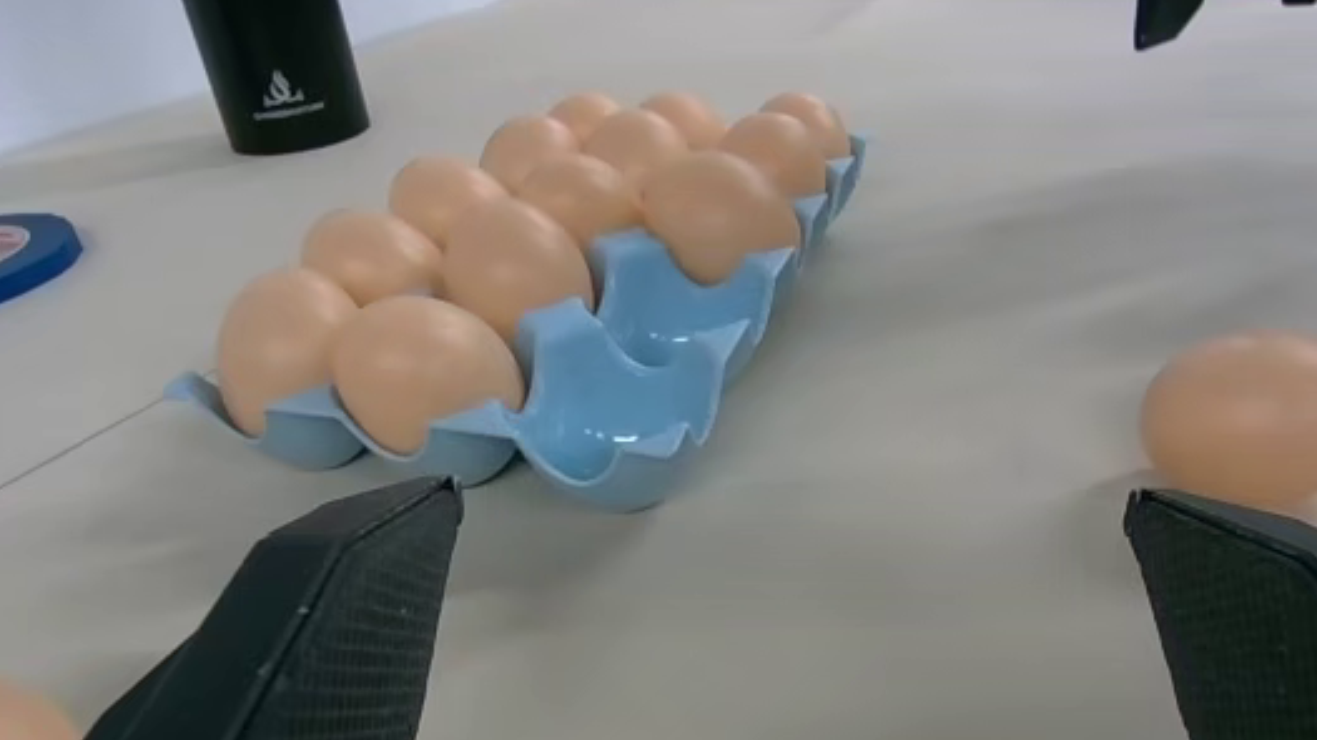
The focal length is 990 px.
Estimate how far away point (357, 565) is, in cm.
7.6
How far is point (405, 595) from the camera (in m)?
0.09
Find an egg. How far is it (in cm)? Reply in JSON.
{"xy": [282, 322], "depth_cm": 24.4}
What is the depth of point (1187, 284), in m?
0.31
